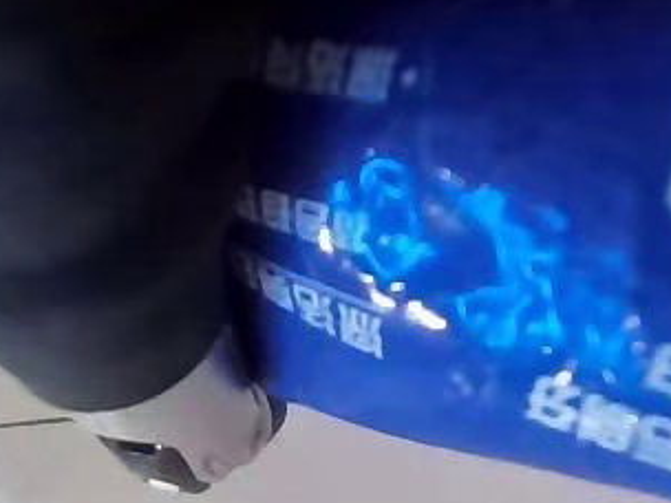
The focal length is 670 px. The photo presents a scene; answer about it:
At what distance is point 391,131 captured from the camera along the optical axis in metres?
0.075

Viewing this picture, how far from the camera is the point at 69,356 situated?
72 millimetres

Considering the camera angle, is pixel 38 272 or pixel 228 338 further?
pixel 228 338

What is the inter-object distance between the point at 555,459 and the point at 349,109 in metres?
0.045

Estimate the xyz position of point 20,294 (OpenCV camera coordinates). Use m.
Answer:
(-0.032, 0.004, 0.065)

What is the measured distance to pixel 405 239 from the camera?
7.6 cm

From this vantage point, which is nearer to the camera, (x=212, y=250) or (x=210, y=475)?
(x=212, y=250)

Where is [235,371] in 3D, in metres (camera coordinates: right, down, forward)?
(-0.014, 0.016, 0.089)

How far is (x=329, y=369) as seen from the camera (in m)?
0.087

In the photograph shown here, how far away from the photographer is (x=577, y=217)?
0.069m

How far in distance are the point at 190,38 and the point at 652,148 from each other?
44mm

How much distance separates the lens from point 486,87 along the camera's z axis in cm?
7.3

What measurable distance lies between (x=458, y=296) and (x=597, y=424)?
0.019 metres

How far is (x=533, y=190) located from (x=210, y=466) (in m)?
0.060

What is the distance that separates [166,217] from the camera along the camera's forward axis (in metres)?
0.069

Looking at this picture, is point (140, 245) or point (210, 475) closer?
point (140, 245)

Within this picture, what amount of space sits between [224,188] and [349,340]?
2.4 centimetres

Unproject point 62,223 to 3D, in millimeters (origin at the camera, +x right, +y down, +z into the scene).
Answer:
(-25, -3, 61)

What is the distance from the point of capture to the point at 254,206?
0.270ft

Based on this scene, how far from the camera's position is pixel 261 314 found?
8.7 centimetres

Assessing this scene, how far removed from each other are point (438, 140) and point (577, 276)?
20 millimetres
